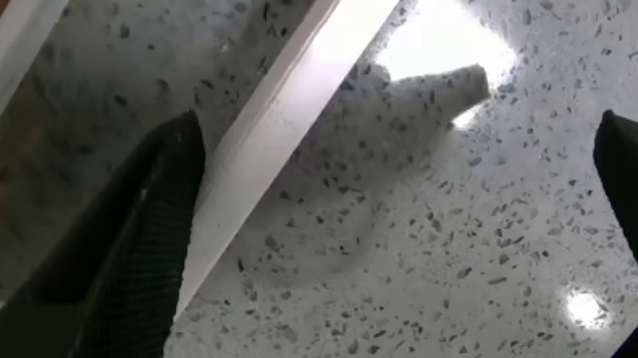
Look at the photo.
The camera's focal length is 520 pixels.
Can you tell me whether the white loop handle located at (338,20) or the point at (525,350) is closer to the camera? white loop handle located at (338,20)
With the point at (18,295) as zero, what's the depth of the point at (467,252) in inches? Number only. 3.4
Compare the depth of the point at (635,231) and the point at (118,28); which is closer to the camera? point at (635,231)
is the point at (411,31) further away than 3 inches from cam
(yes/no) Yes
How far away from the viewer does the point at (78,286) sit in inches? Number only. 3.2
